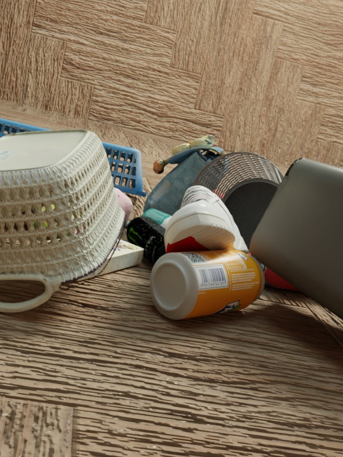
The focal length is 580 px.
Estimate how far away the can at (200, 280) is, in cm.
72.2
